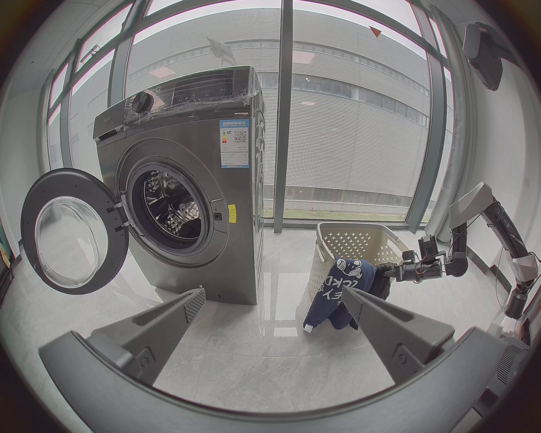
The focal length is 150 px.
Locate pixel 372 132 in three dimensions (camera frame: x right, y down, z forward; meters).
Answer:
(0.826, -0.676, 0.928)

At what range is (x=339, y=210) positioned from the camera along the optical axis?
4.112ft

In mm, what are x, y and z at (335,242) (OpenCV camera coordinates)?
(310, 122, 655)

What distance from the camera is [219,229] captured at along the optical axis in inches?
16.37

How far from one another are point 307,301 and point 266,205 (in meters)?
0.76

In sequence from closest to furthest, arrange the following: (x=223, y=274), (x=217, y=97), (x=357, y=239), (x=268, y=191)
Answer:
(x=217, y=97)
(x=223, y=274)
(x=357, y=239)
(x=268, y=191)

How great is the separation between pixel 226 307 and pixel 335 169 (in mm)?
1180

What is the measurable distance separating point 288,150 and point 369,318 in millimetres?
1114

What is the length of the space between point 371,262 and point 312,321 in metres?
0.45

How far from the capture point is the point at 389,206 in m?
1.23

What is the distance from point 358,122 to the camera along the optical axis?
0.90 meters

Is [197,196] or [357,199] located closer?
[197,196]

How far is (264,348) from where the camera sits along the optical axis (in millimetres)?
441

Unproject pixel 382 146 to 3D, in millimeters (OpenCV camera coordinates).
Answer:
(948, -589, 973)

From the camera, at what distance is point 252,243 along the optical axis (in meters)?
0.43

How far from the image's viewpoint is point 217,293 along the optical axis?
1.853ft

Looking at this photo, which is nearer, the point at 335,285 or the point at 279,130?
the point at 335,285

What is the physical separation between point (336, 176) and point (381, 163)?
457 millimetres

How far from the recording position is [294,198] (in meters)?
1.21

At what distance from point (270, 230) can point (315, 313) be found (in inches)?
30.85

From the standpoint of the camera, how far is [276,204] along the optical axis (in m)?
1.06

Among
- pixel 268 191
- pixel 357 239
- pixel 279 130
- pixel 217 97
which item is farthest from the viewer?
pixel 268 191

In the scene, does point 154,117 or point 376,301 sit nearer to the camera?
point 376,301
